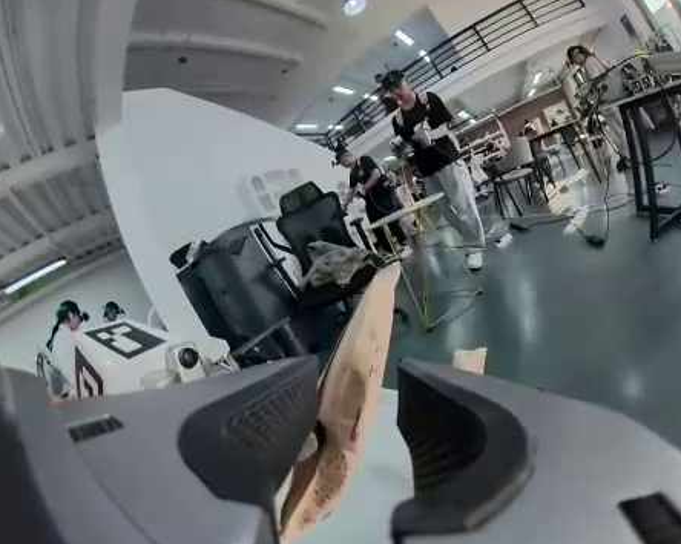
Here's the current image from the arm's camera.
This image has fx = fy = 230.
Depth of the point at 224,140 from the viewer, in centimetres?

Approx. 282.3 centimetres.

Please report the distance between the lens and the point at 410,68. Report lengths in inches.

Approx. 172.8 inches.

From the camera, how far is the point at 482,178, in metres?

Approx. 3.557 metres.

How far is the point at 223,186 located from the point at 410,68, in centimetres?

Approx. 543.2 centimetres.

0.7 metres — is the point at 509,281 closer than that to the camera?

No.

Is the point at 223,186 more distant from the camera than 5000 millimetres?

No.

